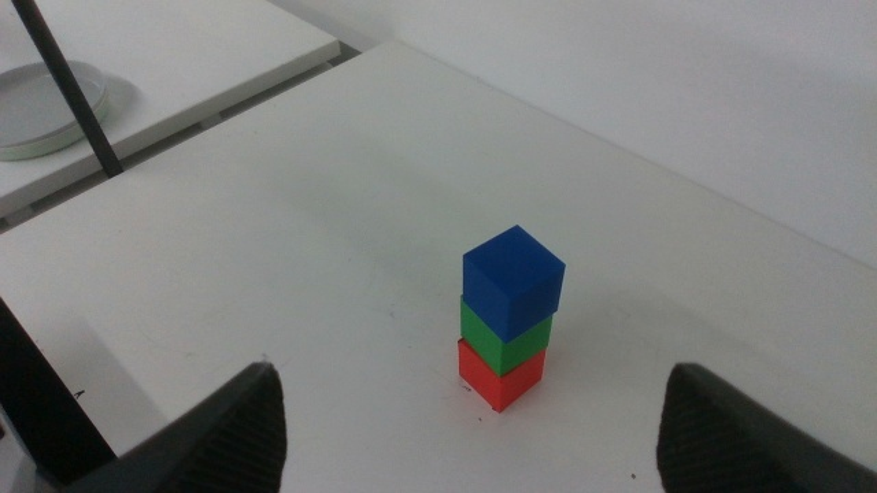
How far is the blue cube near (513,271) from the end of the gripper fingers?
(a) 18.6 centimetres
(b) 30.1 centimetres
b

Compute the distance along the gripper's forward axis from the finger tips to the green cube near (503,355).
(a) 14.5 centimetres
(b) 29.2 centimetres
(c) 20.6 centimetres
b

How far is the green cube near (503,355) displaced sideways from the gripper fingers?
(a) left: 4.1 centimetres
(b) right: 4.1 centimetres
b

